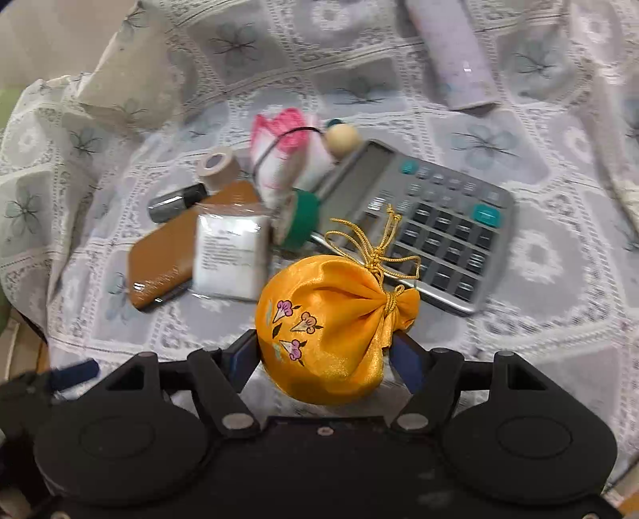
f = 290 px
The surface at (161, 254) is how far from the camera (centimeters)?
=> I'd estimate 24.6 centimeters.
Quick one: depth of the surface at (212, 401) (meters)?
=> It's about 0.063 meters away.
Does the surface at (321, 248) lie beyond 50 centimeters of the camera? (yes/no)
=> No.
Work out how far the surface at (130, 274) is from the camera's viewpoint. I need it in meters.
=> The surface at (130, 274) sits about 0.246 meters away.
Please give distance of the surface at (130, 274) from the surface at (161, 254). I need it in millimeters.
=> Around 43 millimeters, point to point.
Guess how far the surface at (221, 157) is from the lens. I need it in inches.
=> The depth is 12.0 inches.
